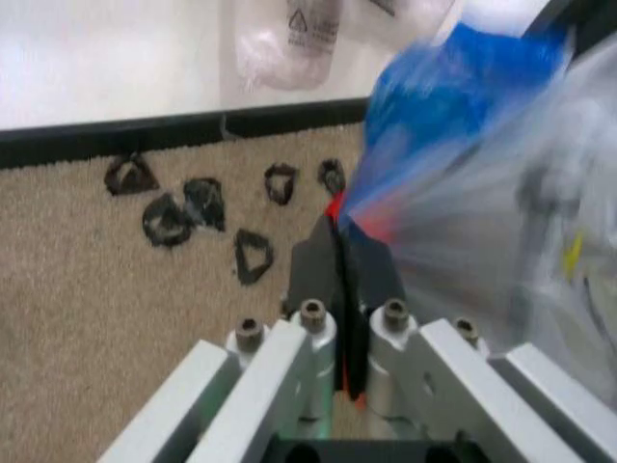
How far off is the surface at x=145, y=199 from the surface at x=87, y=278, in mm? 106
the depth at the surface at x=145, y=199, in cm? 44.4
